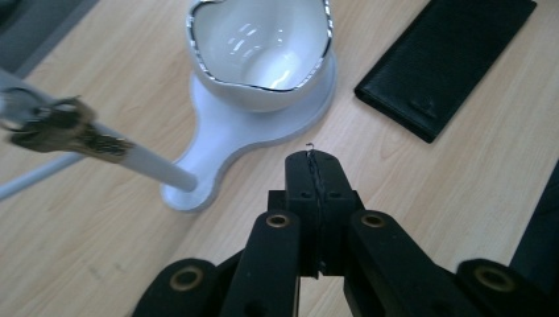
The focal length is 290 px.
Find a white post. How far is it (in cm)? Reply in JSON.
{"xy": [149, 164], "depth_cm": 22.1}
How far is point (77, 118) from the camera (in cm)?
14.1
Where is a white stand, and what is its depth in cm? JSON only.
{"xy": [227, 140], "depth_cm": 30.2}
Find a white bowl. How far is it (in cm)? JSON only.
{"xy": [260, 49], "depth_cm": 32.4}
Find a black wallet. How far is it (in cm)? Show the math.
Position in the image: (450, 62)
Endpoints: (412, 23), (481, 77)
Size in pixels = √((481 - 412)² + (77 - 23)²) = 88 px
Real size ≈ 9.1 cm
Distance from the camera = focal length · real size / size in pixels = 290 · 9.1 / 88 = 30.0 cm
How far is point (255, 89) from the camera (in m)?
0.232
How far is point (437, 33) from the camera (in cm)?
30.1
